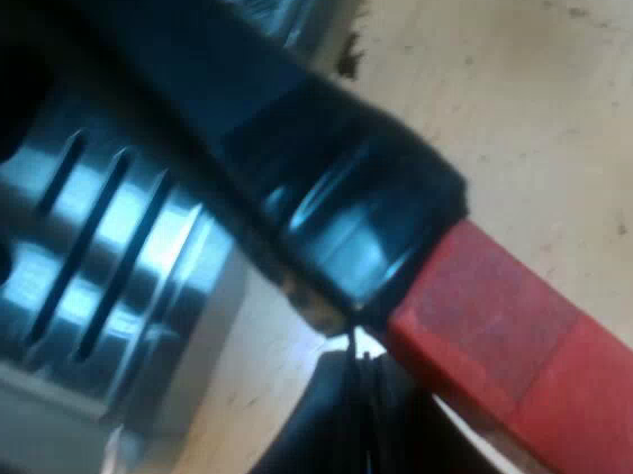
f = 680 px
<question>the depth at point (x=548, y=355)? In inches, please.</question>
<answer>Depth: 3.6in.</answer>
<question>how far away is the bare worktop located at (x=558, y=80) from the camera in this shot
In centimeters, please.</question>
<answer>That's 32.6cm.</answer>
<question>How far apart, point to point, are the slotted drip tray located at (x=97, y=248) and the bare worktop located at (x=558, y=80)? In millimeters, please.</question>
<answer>roughly 227mm</answer>
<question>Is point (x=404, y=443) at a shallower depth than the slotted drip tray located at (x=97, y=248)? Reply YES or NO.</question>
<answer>YES</answer>
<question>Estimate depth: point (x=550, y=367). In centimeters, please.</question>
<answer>Somewhere near 9.0cm.</answer>
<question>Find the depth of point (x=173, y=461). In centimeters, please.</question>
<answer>Estimated at 26.5cm.</answer>
